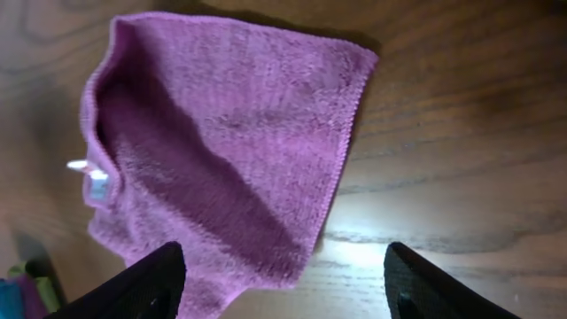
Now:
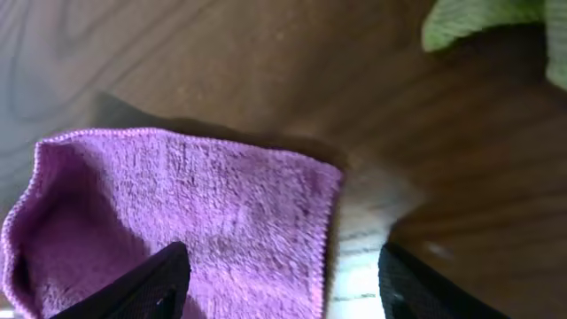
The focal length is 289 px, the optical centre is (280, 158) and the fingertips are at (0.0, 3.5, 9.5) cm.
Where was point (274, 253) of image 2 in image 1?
[317, 115]
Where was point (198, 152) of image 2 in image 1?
[260, 38]
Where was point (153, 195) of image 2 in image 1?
[211, 76]
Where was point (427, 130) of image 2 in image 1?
[445, 29]
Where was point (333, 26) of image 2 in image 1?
out of view
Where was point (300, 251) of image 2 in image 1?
[338, 112]
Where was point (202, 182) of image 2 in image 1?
[260, 63]
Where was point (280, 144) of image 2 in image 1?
[332, 34]
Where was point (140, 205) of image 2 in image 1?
[196, 85]
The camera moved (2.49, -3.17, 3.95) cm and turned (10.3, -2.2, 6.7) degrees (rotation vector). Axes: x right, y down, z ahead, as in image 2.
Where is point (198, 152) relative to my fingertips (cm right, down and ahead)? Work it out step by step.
Same point in image 1: (260, 38)
Lens distortion: small
With the camera's turn undone = (260, 38) rotated by (-10.3, 2.2, -6.7) degrees = (262, 98)
Shift in x = 262 - 198 = 64 px
Pixels from centre = 262 - 280 = -18 px
Depth = (focal length × move right - pixels from centre × move ahead) / shift = (289 × 2.49 - (-18) × 3.95) / 64 = (719.61 - (-71.1)) / 64 = 790.71 / 64 = 12.4 cm
Right of the camera = (x - centre x) × depth / focal length = (198 - 280) × 12.4 / 289 = -3.5 cm
Down from the camera = (y - centre y) × depth / focal length = (152 - 158) × 12.4 / 289 = -0.3 cm
Offset = (right, down, depth) - fingertips = (-3.5, -0.3, 12.4) - (0.0, 3.5, 9.5) = (-3.5, -3.8, 2.9) cm
Between the fingers? no
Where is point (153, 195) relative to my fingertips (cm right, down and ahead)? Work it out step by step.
Same point in image 1: (211, 76)
Lens distortion: small
With the camera's turn undone = (211, 76) rotated by (-10.3, 2.2, -6.7) degrees = (219, 138)
Shift in x = 219 - 153 = 66 px
Pixels from centre = 219 - 280 = -61 px
Depth = (focal length × move right - pixels from centre × move ahead) / shift = (289 × 2.49 - (-61) × 3.95) / 66 = (719.61 - (-240.95)) / 66 = 960.56 / 66 = 14.6 cm
Right of the camera = (x - centre x) × depth / focal length = (153 - 280) × 14.6 / 289 = -6.4 cm
Down from the camera = (y - centre y) × depth / focal length = (195 - 158) × 14.6 / 289 = 1.9 cm
Offset = (right, down, depth) - fingertips = (-6.4, 1.9, 14.6) - (0.0, 3.5, 9.5) = (-6.4, -1.6, 5.1) cm
Between the fingers? no
